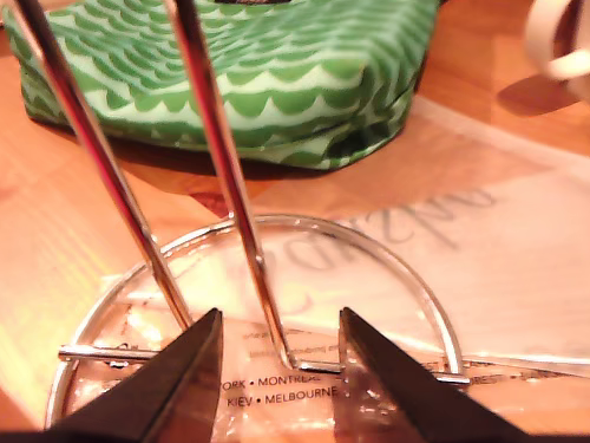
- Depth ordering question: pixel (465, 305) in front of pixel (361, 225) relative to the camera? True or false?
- true
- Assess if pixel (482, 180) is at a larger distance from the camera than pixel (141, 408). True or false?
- true
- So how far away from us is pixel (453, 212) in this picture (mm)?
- 216mm
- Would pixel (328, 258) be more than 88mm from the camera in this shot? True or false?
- true
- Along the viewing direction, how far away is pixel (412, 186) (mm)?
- 230mm
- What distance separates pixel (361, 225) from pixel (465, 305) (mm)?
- 52mm
